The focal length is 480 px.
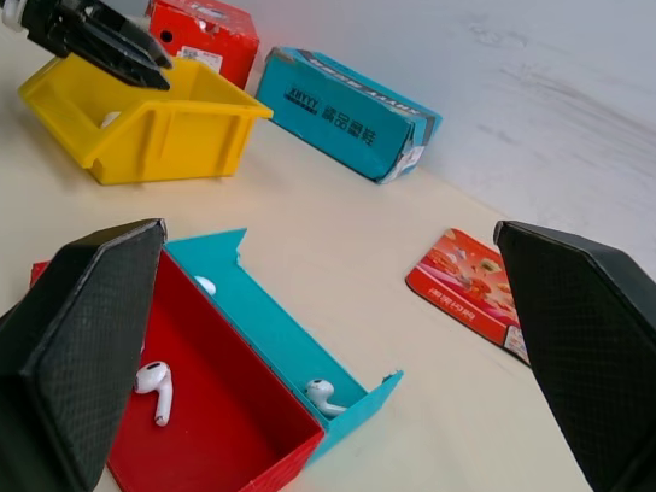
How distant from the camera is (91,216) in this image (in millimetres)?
332

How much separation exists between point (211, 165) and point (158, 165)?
0.207 ft

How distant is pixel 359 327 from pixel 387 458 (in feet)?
0.365

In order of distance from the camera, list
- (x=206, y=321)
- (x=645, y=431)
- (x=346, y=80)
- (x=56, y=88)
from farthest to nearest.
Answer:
(x=346, y=80) → (x=56, y=88) → (x=206, y=321) → (x=645, y=431)

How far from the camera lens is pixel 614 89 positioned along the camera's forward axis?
67.1 cm

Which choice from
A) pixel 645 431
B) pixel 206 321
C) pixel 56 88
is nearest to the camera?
pixel 645 431

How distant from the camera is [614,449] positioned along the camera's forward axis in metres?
0.069

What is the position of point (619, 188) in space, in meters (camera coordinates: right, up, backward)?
(0.413, 0.082, -0.690)

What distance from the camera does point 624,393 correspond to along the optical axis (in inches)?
2.63

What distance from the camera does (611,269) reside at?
0.239 feet

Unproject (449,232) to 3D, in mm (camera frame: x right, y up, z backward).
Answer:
(151, 18, -600)

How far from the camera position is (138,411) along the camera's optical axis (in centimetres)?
22.3

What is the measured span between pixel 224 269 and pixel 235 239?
0.077 feet

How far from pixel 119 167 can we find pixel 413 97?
56.4cm

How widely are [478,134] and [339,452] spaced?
0.627m

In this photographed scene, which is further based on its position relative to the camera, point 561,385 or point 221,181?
point 221,181

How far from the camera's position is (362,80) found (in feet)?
2.406

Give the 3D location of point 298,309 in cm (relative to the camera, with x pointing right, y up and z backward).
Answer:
(-2.1, -4.6, -34.7)

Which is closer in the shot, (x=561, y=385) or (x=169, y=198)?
(x=561, y=385)

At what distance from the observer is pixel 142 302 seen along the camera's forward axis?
0.087m

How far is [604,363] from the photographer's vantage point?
70 mm

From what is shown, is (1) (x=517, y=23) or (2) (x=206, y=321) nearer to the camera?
(2) (x=206, y=321)

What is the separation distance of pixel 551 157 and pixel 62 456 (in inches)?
30.46
